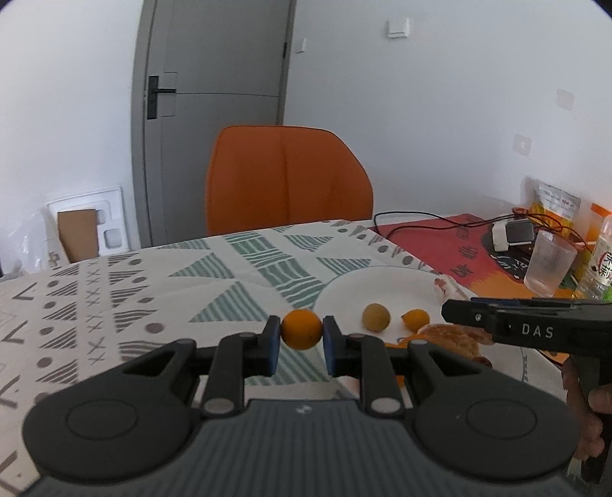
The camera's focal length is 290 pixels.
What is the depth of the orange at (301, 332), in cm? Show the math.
Actual size ≈ 2.2 cm
Edge pixels: (301, 309), (301, 350)
Apparent size = 350 − 309 = 41 px
Distance = focal length × actual size / apparent size = 290 × 2.2 / 41 = 15.6 cm
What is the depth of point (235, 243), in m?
0.407
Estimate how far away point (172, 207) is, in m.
1.462
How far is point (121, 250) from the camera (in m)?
1.358
